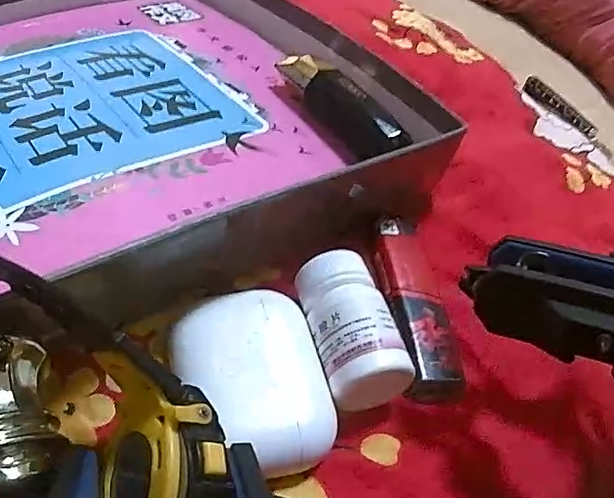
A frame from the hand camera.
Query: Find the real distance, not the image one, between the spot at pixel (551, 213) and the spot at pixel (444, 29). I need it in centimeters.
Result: Approximately 26.4 cm.
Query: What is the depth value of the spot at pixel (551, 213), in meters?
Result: The camera is 0.269 m from the spot at pixel (551, 213).
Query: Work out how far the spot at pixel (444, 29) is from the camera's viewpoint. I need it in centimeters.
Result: The spot at pixel (444, 29) sits about 45.4 cm away.
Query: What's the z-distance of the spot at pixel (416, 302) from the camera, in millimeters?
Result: About 184 mm from the camera.
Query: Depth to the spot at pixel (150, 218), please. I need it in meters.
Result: Close to 0.167 m.
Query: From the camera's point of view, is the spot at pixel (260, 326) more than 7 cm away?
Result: Yes.
